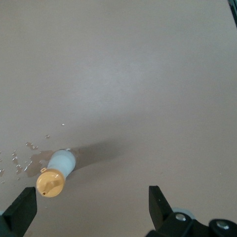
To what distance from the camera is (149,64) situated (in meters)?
0.546

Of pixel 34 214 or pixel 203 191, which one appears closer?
pixel 34 214

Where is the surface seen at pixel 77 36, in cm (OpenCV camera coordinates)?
(-11.3, -22.5, 51.6)

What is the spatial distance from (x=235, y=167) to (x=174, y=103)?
0.899ft

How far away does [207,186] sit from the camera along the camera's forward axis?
59.1cm

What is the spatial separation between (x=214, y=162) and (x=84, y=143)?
15.49 inches

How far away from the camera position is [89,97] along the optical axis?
0.531 m

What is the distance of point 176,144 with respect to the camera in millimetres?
571

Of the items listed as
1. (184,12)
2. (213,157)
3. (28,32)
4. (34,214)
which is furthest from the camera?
(213,157)

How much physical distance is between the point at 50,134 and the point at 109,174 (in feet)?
0.676

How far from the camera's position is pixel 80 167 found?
0.539 m

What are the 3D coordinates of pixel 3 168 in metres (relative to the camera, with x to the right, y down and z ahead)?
(-0.322, 0.141, 0.512)

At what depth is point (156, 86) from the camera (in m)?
0.552

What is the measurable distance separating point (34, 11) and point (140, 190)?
58.3 centimetres

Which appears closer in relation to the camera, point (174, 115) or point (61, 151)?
point (61, 151)

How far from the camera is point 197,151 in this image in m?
0.580

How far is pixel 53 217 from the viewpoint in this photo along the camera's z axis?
538 mm

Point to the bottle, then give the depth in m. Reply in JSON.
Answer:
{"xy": [55, 172], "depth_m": 0.373}
